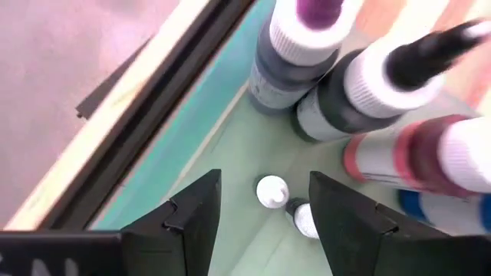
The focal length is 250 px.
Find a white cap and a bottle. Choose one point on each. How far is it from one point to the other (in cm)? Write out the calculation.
White cap: at (464, 146), depth ≈ 8.8 cm
Bottle: at (384, 80), depth ≈ 8.3 cm
Offset across the image ≈ 3.9 cm
Depth offset = 8.8 - 8.3 = 0.5 cm
Total distance = √(offset across the image² + depth offset²) = √(3.9² + 0.5²) = 3.9 cm
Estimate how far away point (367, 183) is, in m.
0.178
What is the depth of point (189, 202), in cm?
7.5
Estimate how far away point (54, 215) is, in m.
0.152
